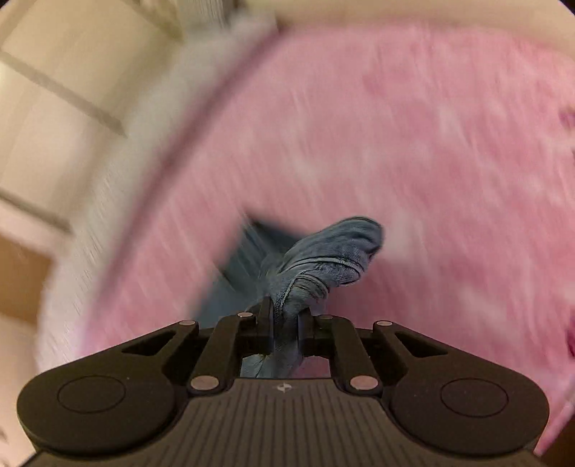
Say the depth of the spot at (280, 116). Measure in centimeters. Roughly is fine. Looks like 54 centimeters.
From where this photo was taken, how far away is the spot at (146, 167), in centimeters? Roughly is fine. About 73 centimeters from the camera.
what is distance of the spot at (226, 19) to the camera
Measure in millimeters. About 664 millimeters.
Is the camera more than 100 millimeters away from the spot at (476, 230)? Yep.
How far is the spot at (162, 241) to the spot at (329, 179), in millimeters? Roughly 482 millimeters.
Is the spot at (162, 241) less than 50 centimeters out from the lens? Nope.
